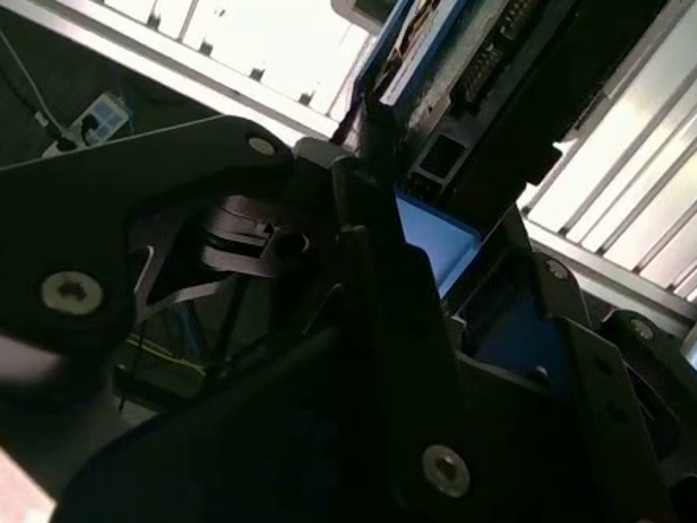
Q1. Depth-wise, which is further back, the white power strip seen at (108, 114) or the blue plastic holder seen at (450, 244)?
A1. the white power strip

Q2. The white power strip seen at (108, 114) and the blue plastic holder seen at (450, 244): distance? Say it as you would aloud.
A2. one hundred thirty-eight centimetres

